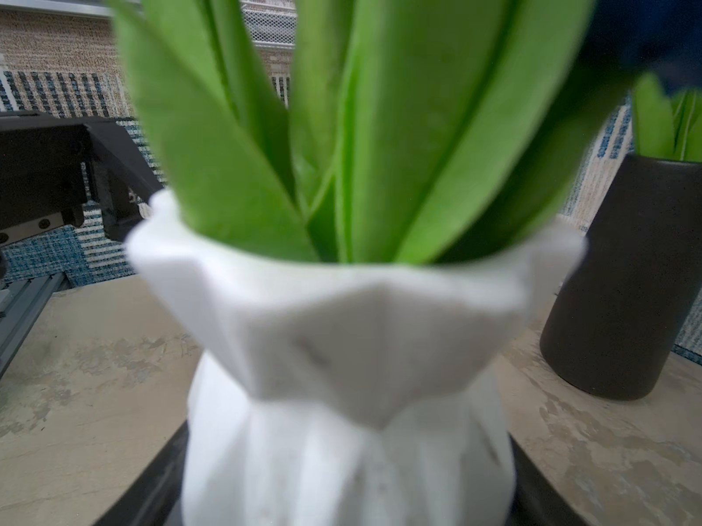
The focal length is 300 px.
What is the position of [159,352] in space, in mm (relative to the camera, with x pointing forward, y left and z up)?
(357, 237, -104)

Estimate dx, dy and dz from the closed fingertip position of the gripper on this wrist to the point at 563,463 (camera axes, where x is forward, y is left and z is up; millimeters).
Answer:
(161, -181, -107)

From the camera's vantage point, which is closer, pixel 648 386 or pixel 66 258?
pixel 648 386

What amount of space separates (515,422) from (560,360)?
89 millimetres

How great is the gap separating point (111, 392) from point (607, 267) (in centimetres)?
50.3

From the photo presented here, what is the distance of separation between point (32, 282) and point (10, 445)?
1.218ft

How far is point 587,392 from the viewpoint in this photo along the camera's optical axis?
31.2 cm

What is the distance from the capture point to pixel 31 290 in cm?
47.6

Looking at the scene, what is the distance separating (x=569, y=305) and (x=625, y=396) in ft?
0.300

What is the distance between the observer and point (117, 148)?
156mm

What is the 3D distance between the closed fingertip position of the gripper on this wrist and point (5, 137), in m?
0.185

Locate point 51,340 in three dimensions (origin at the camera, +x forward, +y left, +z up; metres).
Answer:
(0.373, 0.393, -0.095)

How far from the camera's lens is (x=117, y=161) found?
0.501 ft

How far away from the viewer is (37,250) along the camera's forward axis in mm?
502

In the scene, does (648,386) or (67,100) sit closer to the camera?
(648,386)

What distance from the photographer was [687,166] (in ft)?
0.746

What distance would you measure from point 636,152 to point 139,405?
508 mm

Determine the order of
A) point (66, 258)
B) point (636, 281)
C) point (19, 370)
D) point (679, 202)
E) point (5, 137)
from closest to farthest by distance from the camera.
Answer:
1. point (5, 137)
2. point (679, 202)
3. point (636, 281)
4. point (19, 370)
5. point (66, 258)

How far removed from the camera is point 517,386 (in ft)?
1.058

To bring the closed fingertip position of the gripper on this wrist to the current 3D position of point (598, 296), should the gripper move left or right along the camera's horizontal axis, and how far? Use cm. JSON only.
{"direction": "right", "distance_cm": 23.3}

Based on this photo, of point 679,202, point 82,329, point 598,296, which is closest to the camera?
point 679,202

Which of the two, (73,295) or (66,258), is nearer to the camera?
(73,295)

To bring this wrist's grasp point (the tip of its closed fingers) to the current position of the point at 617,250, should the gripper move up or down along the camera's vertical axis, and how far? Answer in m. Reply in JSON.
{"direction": "up", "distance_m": 0.060}

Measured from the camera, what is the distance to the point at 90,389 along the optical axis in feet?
1.017

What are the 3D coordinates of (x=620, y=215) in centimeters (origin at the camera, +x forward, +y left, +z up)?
(26.3, -23.0, 3.8)

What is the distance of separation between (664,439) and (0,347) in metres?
0.732

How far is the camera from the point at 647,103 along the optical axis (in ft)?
0.774
